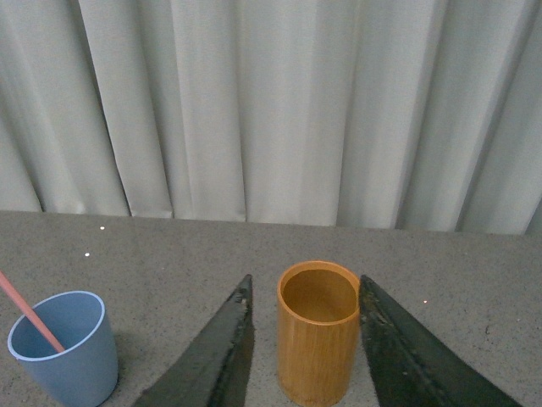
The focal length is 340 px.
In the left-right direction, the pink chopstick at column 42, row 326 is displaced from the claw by 21.0 centimeters to the left.
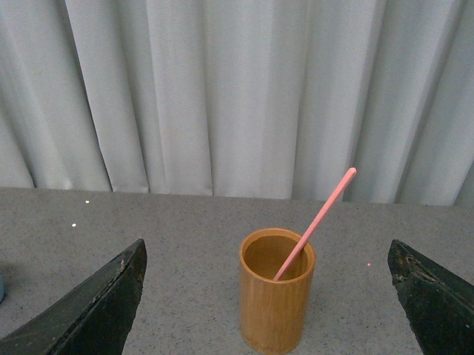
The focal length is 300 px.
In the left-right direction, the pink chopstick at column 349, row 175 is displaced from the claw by 10.6 centimeters to the right.
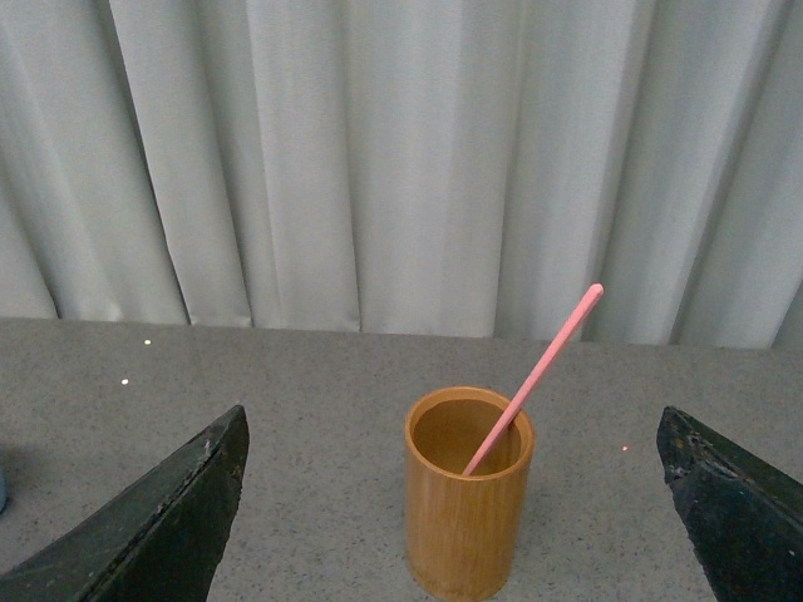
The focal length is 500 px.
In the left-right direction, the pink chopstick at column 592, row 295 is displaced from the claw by 10.6 centimeters to the right.
